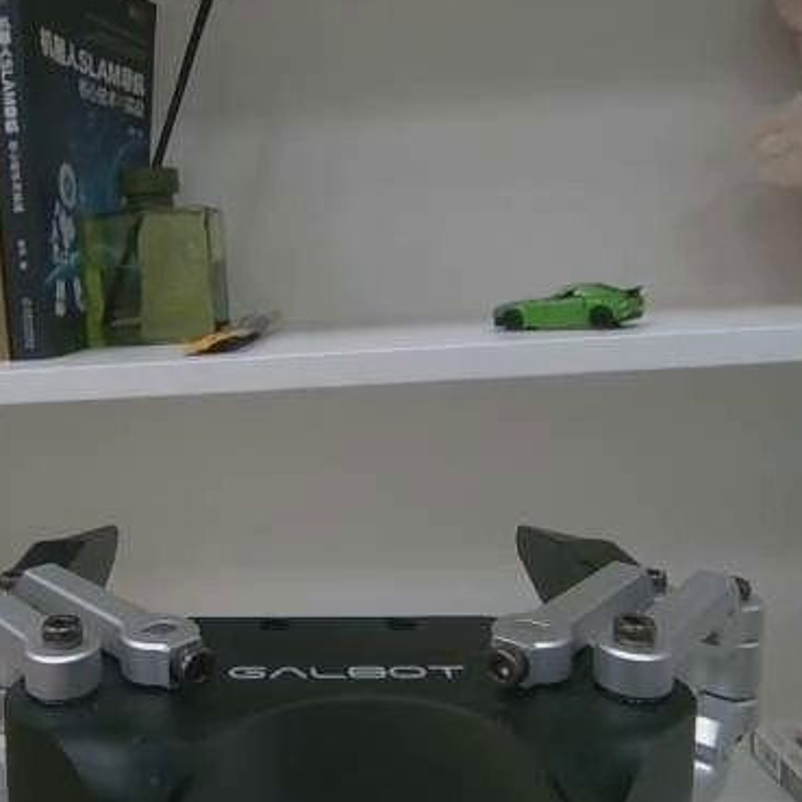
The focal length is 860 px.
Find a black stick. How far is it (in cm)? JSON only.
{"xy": [188, 64], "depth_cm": 57.1}
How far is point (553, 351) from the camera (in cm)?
43.1
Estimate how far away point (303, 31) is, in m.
0.660
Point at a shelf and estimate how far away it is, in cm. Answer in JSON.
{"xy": [294, 357], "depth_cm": 44.7}
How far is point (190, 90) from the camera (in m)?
0.672
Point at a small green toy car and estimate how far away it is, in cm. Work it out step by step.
Location: (572, 307)
Edge pixels: (494, 309), (644, 305)
Size in pixels = sqrt((644 - 494)^2 + (309 - 305)^2) = 150 px
Actual size ≈ 8.1 cm
Distance = focal length * actual size / size in pixels = 860 * 8.1 / 150 = 46.4 cm
